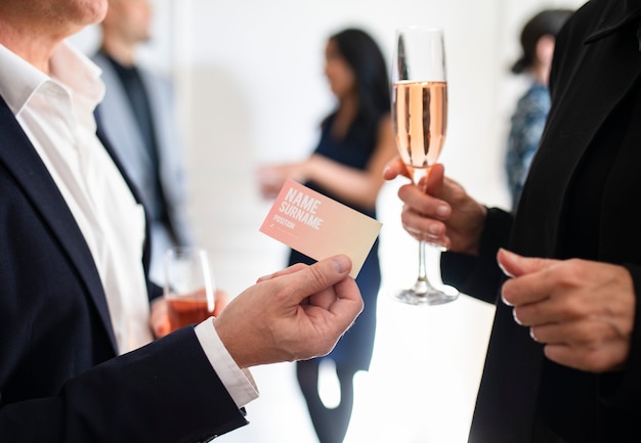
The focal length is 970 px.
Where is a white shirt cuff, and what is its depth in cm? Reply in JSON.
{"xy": [226, 365], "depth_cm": 73.4}
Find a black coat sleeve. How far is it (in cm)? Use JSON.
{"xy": [481, 265], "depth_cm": 94.0}
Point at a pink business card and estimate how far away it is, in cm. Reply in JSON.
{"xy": [319, 225], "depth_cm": 73.7}
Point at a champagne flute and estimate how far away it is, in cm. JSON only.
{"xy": [420, 127], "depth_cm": 86.8}
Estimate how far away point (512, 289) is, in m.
0.660
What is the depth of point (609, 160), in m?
0.763
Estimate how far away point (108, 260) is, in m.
0.907
